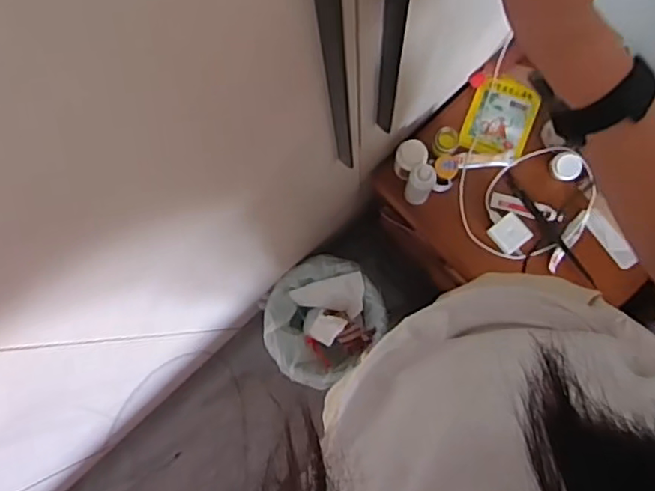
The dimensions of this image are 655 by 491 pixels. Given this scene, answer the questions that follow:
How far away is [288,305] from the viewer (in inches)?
51.04

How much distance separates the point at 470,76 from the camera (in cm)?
106.2

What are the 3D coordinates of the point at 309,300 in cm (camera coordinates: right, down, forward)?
(-4.1, 12.4, 134.4)

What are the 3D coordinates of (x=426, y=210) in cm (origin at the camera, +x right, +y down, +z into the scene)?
(17.6, -6.2, 107.0)

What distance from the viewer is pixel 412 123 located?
1012mm

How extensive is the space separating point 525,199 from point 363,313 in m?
0.442

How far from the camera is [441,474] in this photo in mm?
272

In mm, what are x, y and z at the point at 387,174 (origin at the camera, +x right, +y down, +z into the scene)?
(107, -127, 1058)

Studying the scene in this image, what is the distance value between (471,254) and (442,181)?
5.64 inches

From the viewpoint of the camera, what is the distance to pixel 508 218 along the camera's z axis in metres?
1.018

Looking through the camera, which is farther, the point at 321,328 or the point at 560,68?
the point at 321,328

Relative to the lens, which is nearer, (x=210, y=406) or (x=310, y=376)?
(x=310, y=376)

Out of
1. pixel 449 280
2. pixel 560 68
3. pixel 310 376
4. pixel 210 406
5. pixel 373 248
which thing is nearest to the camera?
pixel 560 68

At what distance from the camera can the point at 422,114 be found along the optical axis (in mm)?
1010

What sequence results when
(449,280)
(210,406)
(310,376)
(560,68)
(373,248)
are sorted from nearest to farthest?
(560,68) → (449,280) → (310,376) → (210,406) → (373,248)

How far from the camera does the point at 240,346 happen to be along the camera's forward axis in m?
1.601

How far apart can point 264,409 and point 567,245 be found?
0.892m

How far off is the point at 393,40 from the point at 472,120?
0.541m

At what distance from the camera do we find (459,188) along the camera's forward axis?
103.3 centimetres

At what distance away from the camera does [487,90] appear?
1065mm

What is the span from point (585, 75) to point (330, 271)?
0.938 meters

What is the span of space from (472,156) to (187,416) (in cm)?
101.8

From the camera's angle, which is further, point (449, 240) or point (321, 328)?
point (321, 328)
